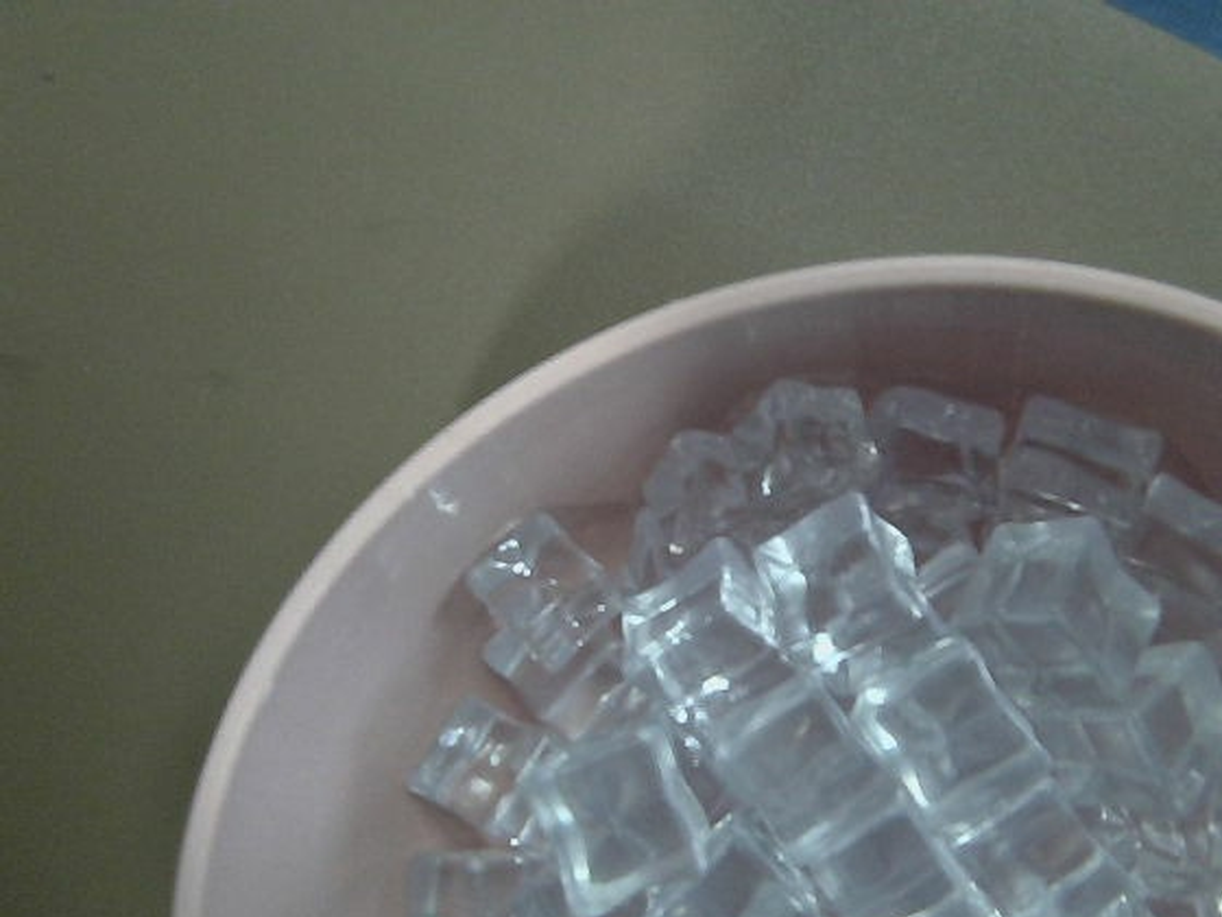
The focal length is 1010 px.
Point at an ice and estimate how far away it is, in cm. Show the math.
Position in the image: (618, 813)
Opposite edges: (553, 846), (684, 782)
Size in pixels = sqrt((684 - 553)**2 + (846 - 782)**2) = 146 px
Physical size ~ 2.4 cm
Depth = focal length * physical size / size in pixels = 1010 * 2.4 / 146 = 16.6 cm
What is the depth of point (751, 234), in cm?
21.5
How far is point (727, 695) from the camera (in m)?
0.170
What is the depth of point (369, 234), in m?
0.217
